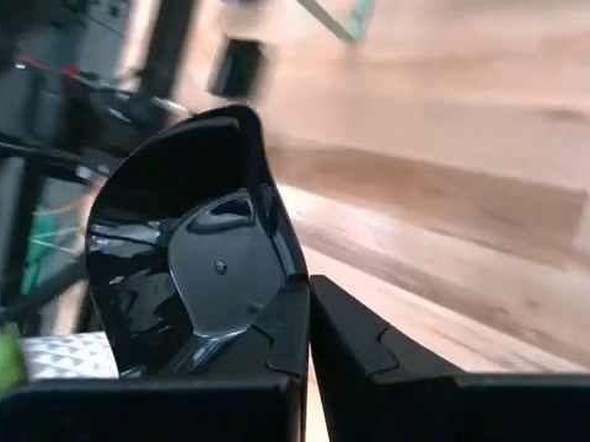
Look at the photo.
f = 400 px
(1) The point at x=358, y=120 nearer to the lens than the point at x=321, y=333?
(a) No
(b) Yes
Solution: (a) No
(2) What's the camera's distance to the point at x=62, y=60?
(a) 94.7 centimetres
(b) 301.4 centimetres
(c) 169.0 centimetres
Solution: (b) 301.4 centimetres
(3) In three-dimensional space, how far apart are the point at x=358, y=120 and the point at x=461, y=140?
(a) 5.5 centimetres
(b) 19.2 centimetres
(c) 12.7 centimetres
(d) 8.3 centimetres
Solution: (d) 8.3 centimetres
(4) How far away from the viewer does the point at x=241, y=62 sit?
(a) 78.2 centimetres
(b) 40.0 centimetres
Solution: (b) 40.0 centimetres
